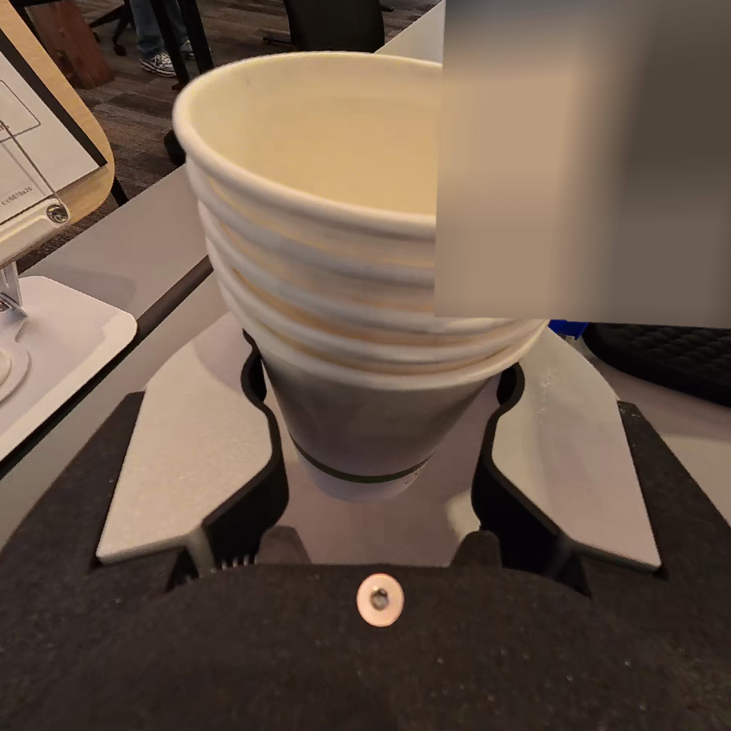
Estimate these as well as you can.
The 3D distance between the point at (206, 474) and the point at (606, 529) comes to three inches.
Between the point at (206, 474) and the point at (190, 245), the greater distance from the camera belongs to the point at (190, 245).
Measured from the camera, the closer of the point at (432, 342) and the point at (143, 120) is the point at (432, 342).
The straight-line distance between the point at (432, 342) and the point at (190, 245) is eighteen inches.
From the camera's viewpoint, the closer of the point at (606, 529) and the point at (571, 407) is the point at (606, 529).
